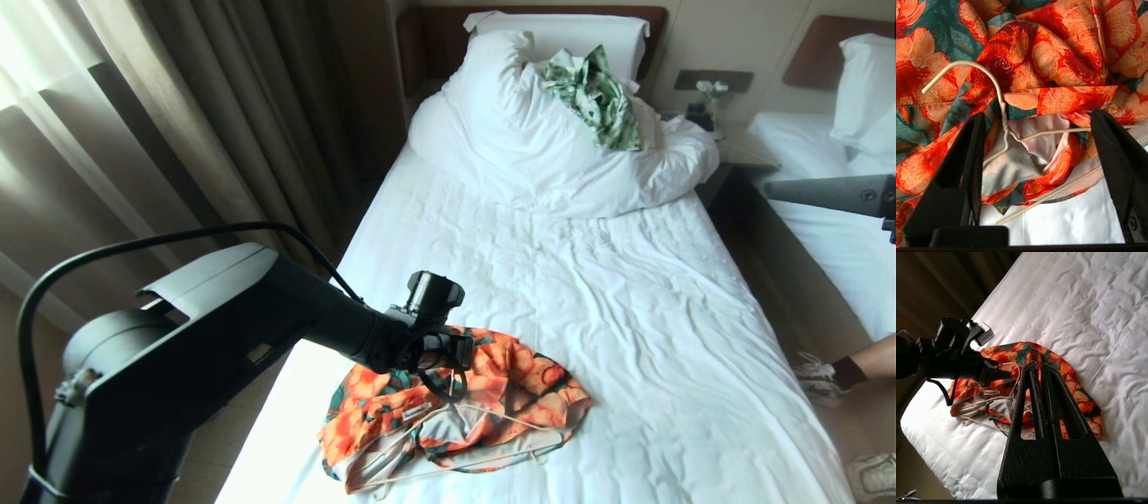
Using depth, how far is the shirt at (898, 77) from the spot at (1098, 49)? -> 19.7 cm.
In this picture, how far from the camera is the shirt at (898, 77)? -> 21.8 cm.
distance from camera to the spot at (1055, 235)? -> 34.1 cm.
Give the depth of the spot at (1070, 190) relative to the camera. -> 32.4 cm.
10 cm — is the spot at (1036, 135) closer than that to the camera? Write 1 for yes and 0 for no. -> 0
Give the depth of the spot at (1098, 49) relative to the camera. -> 22.5 cm.
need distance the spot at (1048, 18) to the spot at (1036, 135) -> 12.5 cm.
